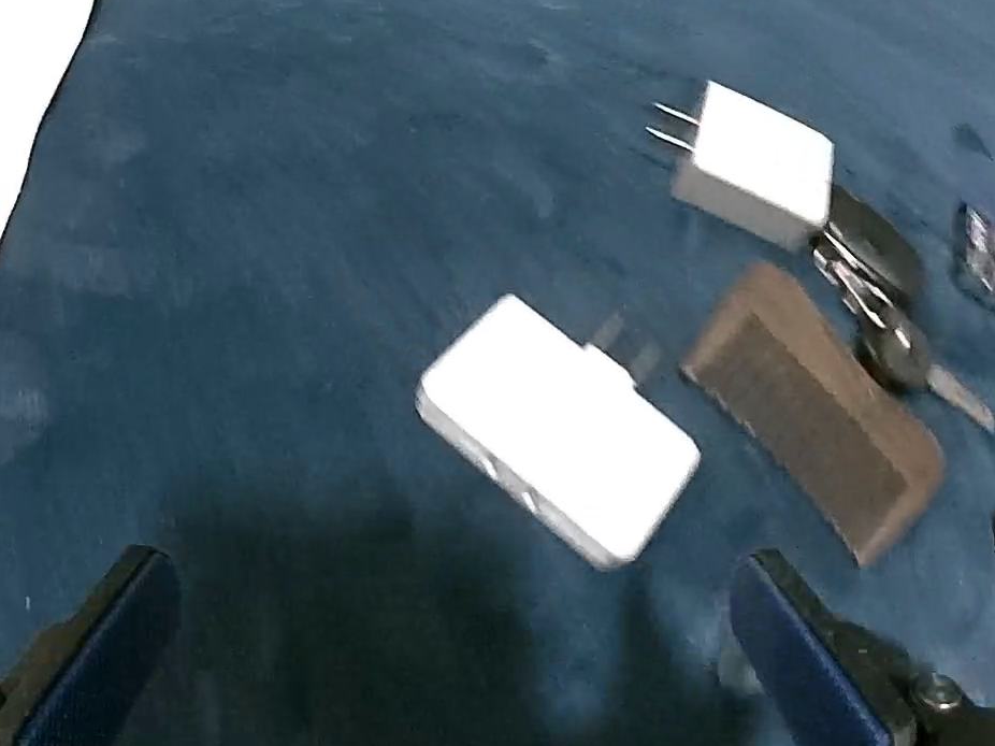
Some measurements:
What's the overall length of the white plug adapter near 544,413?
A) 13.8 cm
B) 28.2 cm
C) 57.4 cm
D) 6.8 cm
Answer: D)
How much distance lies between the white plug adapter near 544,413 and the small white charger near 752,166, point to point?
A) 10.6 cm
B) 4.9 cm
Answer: A)
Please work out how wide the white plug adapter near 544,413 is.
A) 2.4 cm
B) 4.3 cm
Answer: B)
